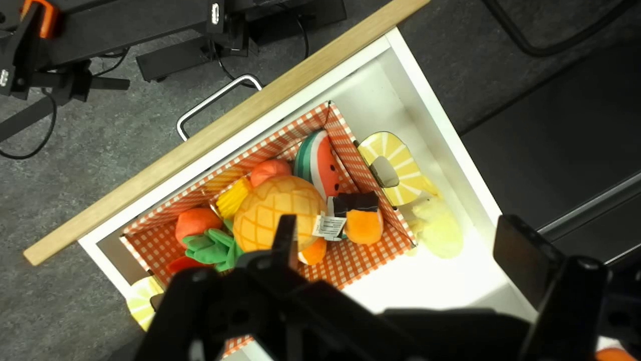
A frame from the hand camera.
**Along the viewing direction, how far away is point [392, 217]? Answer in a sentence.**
The distance between the camera and point [392, 217] comes out to 39 cm.

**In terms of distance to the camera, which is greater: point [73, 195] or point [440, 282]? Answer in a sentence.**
Between point [73, 195] and point [440, 282], the one lying at greater depth is point [73, 195].

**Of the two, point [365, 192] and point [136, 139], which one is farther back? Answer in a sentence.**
For point [365, 192] versus point [136, 139], the deeper object is point [136, 139].

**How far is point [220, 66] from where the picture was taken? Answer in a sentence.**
The distance between the camera and point [220, 66] comes out to 113 cm.

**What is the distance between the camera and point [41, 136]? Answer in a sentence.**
As far as I can tell, point [41, 136] is 119 cm from the camera.

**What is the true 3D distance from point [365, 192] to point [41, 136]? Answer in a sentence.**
The real-world distance between point [365, 192] and point [41, 136] is approximately 123 cm.

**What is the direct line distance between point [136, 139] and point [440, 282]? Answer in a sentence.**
Going straight from point [136, 139] to point [440, 282] covers 106 cm.

